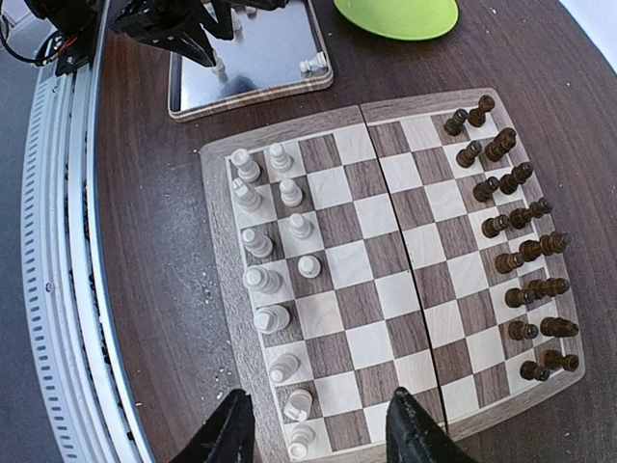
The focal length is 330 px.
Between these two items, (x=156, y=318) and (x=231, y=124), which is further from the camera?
(x=231, y=124)

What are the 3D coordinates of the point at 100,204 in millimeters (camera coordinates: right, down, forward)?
(-219, -25, 288)

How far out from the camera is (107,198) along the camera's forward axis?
0.949 ft

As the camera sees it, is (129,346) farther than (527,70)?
No

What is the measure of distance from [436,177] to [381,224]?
2.43 inches

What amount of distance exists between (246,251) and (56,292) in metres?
0.22

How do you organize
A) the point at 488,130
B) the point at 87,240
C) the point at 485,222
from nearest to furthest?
1. the point at 485,222
2. the point at 488,130
3. the point at 87,240

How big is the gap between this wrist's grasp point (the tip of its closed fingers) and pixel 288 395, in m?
0.14

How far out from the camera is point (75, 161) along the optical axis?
0.991ft

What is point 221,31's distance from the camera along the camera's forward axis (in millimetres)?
269

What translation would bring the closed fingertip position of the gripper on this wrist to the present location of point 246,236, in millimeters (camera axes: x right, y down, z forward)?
(-48, -49, 130)

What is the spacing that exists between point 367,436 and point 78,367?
0.28 m

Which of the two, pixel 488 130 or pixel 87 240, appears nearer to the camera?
pixel 488 130

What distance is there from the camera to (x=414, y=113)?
26.4cm

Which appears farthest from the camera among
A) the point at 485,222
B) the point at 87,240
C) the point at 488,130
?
the point at 87,240

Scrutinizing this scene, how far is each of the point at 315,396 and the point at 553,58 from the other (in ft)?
1.55

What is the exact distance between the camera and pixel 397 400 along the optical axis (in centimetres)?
8.1

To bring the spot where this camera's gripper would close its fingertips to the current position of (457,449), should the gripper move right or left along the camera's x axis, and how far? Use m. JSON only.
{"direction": "right", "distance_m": 0.030}

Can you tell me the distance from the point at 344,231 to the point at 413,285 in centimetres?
6.5

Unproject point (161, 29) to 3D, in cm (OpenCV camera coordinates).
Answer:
(-11.9, -15.5, 20.4)

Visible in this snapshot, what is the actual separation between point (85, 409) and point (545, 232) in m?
0.46

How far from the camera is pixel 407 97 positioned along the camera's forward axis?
0.880 ft

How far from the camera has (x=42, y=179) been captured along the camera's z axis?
0.976 ft

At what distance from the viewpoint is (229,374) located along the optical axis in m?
0.25

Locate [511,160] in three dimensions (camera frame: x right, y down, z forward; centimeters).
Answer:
(17.6, -6.1, 25.1)

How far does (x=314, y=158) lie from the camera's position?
258 mm

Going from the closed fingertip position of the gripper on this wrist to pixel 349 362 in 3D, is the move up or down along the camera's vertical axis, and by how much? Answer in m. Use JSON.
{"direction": "down", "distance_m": 0.041}
